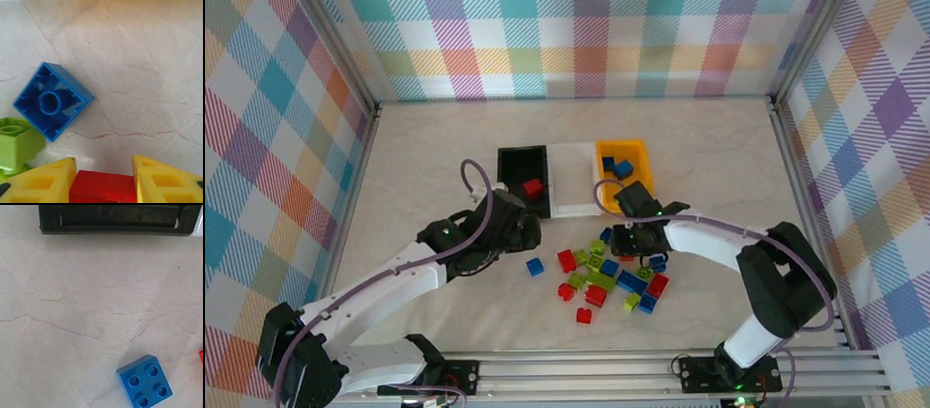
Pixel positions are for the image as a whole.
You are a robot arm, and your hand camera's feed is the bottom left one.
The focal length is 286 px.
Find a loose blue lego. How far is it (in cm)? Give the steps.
Pixel: (145, 383)
Edge pixels: (125, 393), (164, 373)
Apparent size = √((164 − 125)² + (393 − 373)²) = 44 px
True size ≈ 3.3 cm
Depth = focal length × true size ÷ apparent size = 286 × 3.3 ÷ 44 = 21.4 cm
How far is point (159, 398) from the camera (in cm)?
21.0
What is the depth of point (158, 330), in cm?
24.1
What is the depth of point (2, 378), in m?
0.214
